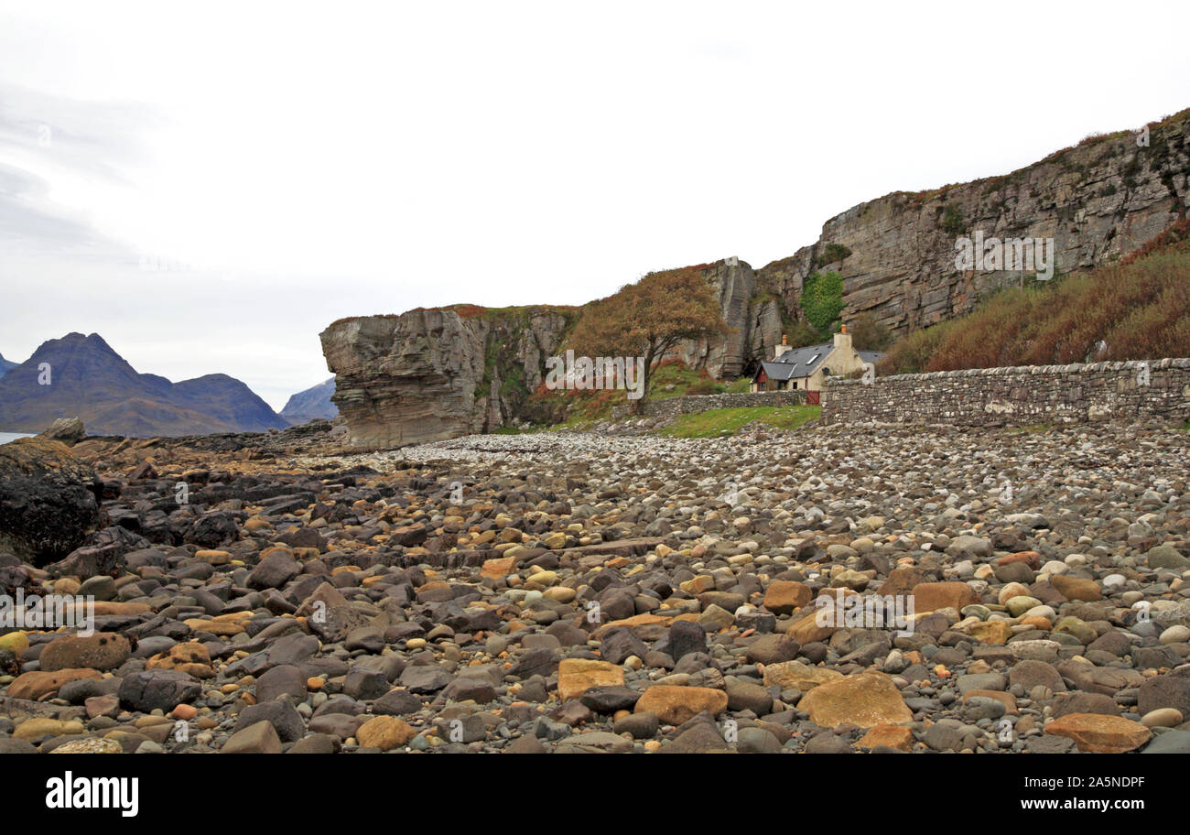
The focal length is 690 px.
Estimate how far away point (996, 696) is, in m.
4.465
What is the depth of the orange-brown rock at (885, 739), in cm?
411.7
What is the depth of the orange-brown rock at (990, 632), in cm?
566.8
